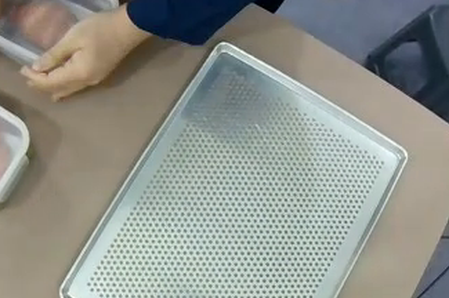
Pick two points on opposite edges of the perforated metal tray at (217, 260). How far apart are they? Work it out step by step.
Real span ~ 30.8 cm
Edge pixels: (136, 166), (340, 288)
Span in pixels = sqrt((340 - 136)**2 + (288 - 166)**2) = 238 px
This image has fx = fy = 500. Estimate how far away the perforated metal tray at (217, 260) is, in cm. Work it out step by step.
Distance from the camera = focal length * real span / span in pixels = 500 * 30.8 / 238 = 64.7 cm
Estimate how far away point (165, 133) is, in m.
0.645
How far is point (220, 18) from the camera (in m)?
0.544
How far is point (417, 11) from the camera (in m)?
1.699
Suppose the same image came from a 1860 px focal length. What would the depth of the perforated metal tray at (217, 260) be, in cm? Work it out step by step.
Distance from the camera = focal length * real span / span in pixels = 1860 * 30.8 / 238 = 240.7 cm
